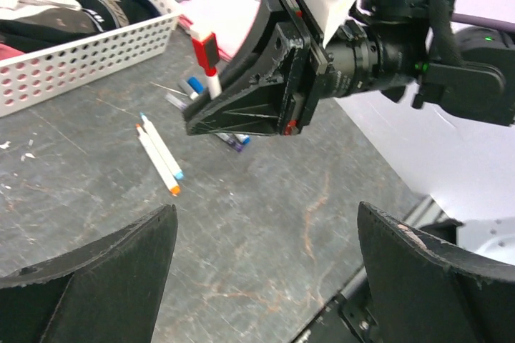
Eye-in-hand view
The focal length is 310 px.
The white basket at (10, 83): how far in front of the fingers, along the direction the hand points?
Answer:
about 190 millimeters
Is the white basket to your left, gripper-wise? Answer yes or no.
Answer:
yes
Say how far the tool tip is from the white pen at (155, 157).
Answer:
about 290 millimeters
